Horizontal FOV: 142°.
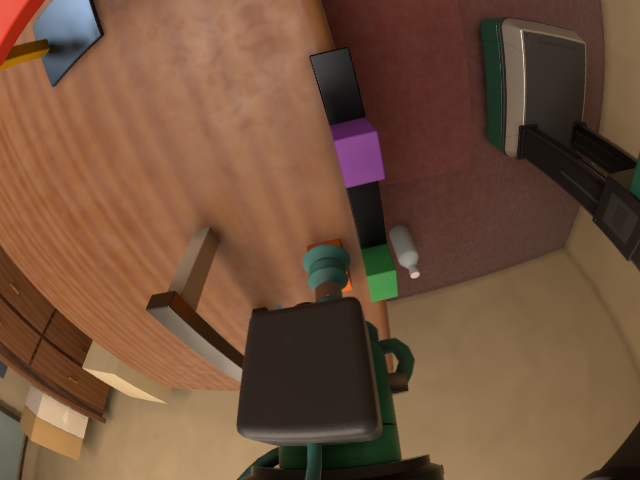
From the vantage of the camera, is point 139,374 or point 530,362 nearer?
point 530,362

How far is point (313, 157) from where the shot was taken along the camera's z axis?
289mm

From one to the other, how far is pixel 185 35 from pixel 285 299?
1.411ft

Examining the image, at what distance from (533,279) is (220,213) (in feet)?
6.59

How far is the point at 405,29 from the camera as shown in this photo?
2.217 feet

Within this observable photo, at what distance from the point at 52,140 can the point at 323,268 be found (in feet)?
1.50

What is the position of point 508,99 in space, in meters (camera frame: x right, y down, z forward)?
(0.681, -0.508, 0.662)

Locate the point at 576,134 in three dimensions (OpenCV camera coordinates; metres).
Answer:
(1.076, -0.443, 0.634)

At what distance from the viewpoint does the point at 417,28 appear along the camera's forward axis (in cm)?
66.9

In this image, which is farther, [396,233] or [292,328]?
[396,233]

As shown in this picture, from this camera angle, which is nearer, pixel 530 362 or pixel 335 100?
pixel 335 100

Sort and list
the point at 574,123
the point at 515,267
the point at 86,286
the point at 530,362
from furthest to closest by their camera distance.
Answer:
the point at 515,267, the point at 530,362, the point at 574,123, the point at 86,286

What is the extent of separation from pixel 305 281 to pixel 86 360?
5.975 ft

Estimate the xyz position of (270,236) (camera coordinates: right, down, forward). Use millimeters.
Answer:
(-70, -5, 363)

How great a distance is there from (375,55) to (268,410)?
101.3 cm

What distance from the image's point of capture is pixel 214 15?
0.17 meters

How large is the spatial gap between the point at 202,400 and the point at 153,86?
1.88 meters

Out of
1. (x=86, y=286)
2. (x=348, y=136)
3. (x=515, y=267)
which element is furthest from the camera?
(x=515, y=267)

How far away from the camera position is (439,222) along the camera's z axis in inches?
49.81

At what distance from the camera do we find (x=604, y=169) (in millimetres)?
532

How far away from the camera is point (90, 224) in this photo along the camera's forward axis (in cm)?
32.9

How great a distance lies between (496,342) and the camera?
121.7 centimetres

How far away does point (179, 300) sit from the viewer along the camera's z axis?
0.24 meters
